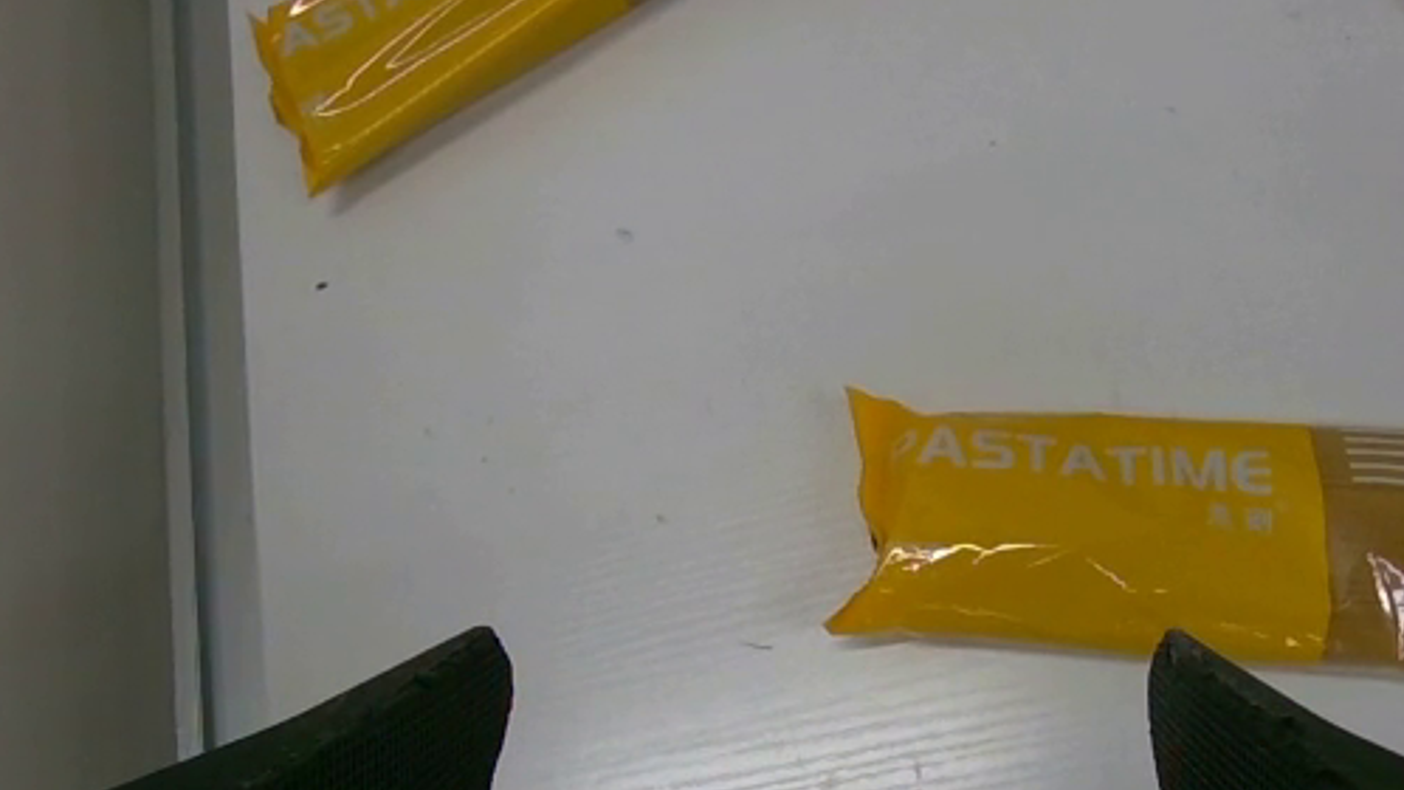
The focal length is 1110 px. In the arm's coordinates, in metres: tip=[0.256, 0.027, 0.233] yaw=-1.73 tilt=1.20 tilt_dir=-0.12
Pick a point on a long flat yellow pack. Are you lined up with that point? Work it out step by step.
Long flat yellow pack: pixel (1092, 529)
Going straight down, the gripper lands at: (910, 787)
Gap right in the image ≈ 0.058 m
Gap up in the image ≈ 0.075 m
Image right, in the arm's axes = (cos(yaw), sin(yaw)) = (cos(-1.73), sin(-1.73)) = (-0.159, -0.987)
Image up, in the arm's axes = (-sin(yaw), cos(yaw)) = (0.987, -0.159)
Move = gap right × image right + gap up × image up = 0.058 × (-0.159, -0.987) + 0.075 × (0.987, -0.159) = (0.065, -0.069) m
New position = tip + move = (0.256, 0.027) + (0.065, -0.069) = (0.321, -0.042) m
Length of the move = √(0.065² + (-0.069)²) = 0.095 m
Lined up (within 0.02 m)? 0.095 ≥ 0.02, so no
